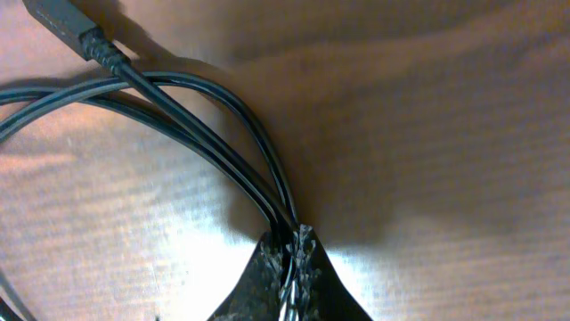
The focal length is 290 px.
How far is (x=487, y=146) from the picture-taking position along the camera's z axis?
8.4 cm

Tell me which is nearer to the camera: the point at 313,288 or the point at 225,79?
the point at 313,288

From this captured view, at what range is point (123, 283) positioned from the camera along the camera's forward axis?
0.364ft

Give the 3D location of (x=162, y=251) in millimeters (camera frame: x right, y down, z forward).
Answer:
(-44, 34, 105)

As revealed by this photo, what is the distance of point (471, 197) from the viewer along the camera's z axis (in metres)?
0.089

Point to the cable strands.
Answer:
(186, 106)

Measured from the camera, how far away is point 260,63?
83 millimetres

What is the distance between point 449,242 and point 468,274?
0.047ft

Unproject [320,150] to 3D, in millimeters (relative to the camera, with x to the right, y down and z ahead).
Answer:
(12, -3, 89)

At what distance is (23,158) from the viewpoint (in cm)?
9.9

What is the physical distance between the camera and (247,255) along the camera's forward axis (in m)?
0.102

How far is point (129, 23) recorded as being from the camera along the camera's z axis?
0.083 m

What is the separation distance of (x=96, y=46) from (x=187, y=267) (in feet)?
0.253

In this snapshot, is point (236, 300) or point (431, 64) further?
point (431, 64)

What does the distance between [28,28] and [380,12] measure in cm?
10.3

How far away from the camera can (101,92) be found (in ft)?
0.284

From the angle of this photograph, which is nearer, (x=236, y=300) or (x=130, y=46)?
(x=236, y=300)

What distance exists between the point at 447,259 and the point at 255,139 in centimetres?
7.5
